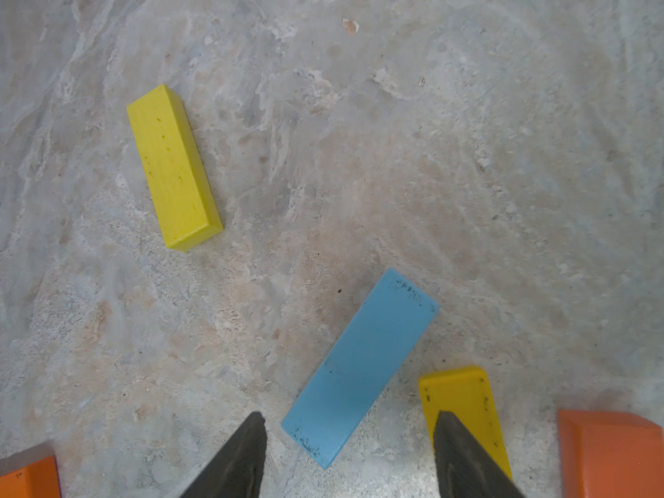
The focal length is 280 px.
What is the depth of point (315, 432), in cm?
12.9
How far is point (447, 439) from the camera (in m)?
0.082
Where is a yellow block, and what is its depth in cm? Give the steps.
Position in the image: (189, 220)
Edge pixels: (148, 92), (196, 244)
Apparent span = √((196 - 148)² + (244 - 92)²) = 159 px
Real span ≈ 9.1 cm
Depth = focal length × real span / apparent span = 280 × 9.1 / 159 = 16.0 cm
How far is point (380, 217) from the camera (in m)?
0.147
